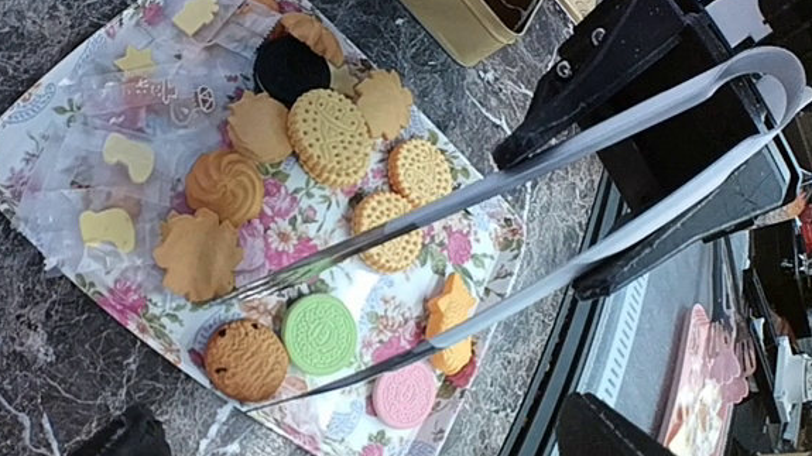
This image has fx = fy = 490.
the on-screen vertical direction for getting the golden cookie at <326, 127> to the floral tray at <304, 216> is down
In the image, the sideways direction toward the golden cookie at <326, 127> for the gripper is left.
To line up with the gripper, the floral tray at <304, 216> must be moved to the right in this image.
